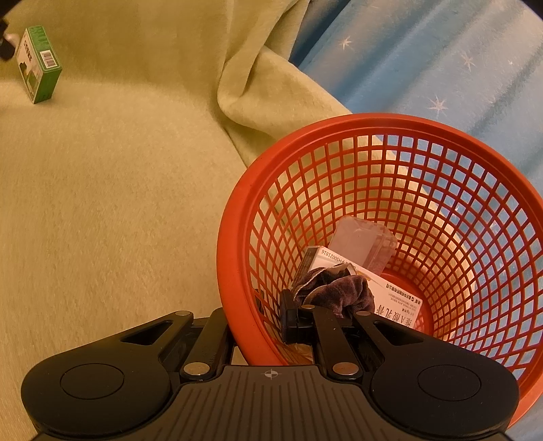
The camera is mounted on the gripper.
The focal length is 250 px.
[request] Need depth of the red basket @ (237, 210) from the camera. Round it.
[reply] 11 cm
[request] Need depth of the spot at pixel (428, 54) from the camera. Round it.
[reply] 37 cm
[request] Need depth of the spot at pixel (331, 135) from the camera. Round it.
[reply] 15 cm
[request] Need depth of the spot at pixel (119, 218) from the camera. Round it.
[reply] 18 cm
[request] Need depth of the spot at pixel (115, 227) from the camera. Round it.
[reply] 18 cm
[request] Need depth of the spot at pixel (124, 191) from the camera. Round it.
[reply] 20 cm
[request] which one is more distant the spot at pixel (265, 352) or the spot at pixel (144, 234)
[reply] the spot at pixel (144, 234)
